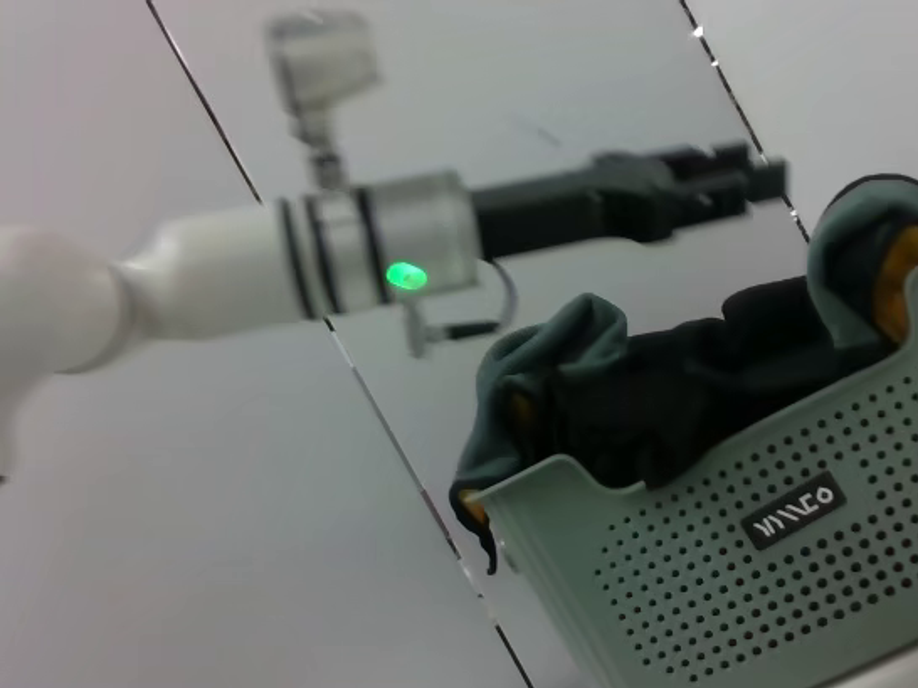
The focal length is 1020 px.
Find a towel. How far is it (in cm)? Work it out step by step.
Pixel: (673, 379)
Edge pixels: (461, 458), (914, 268)
Apparent size = √((914 − 461)² + (458 − 268)²) = 491 px
True size ≈ 30.5 cm
Depth = focal length × true size / apparent size = 1020 × 30.5 / 491 = 63.4 cm
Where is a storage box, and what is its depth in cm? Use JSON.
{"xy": [807, 557], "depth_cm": 57.7}
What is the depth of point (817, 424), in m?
0.57
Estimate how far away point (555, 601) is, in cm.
61.3
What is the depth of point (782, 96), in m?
0.81
